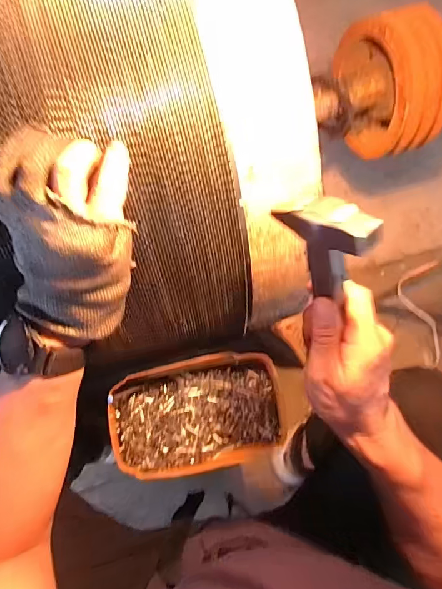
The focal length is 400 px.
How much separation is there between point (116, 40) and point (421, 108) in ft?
1.60

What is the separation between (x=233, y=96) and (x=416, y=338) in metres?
0.82

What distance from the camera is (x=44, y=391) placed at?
308 mm

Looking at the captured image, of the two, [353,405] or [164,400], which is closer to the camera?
[353,405]

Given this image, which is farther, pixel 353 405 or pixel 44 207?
pixel 353 405

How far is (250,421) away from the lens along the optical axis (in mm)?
513

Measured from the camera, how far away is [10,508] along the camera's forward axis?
0.30 metres

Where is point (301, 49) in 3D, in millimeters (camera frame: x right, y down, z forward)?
(66, -202, 319)

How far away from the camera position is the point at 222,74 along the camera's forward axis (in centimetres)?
31.2

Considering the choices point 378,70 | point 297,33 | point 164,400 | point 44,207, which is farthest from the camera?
point 378,70

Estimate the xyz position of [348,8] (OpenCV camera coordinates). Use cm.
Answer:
(46.8, -105.8, 143.2)

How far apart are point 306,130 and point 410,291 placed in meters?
0.77

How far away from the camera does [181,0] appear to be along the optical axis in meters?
0.30

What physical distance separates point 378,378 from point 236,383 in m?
0.22

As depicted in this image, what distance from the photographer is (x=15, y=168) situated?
9.43 inches

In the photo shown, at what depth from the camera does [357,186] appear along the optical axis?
42.73 inches

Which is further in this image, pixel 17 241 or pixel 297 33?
pixel 297 33

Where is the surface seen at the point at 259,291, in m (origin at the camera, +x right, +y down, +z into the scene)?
(0.041, -0.004, 0.438)

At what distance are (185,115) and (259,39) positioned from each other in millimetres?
87

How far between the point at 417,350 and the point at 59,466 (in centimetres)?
85.3

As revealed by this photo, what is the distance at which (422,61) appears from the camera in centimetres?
55.8

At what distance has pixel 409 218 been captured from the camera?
107.6 centimetres

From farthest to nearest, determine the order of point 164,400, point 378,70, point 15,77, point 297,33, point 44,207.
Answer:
point 378,70 → point 164,400 → point 297,33 → point 15,77 → point 44,207
